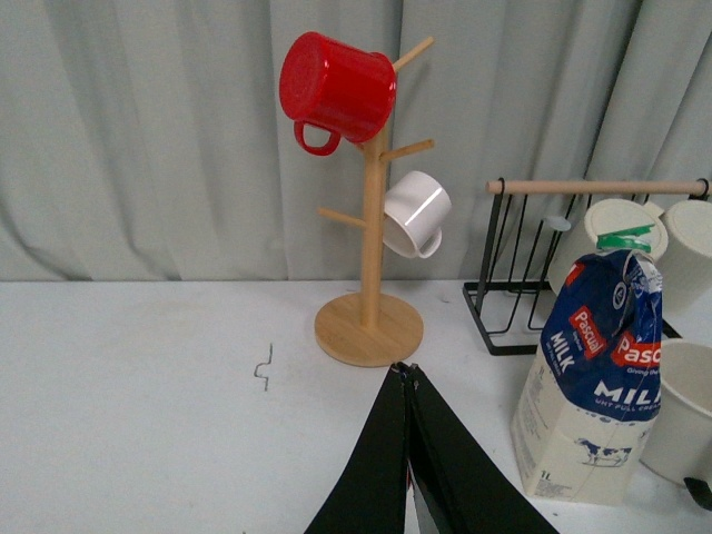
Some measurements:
Report the depth value at the milk. I need it in mm.
=> 274 mm.
How broad is the milk? I need it in mm.
=> 90 mm.
What's the distance to the cup from the camera position? I need it in mm.
=> 328 mm.
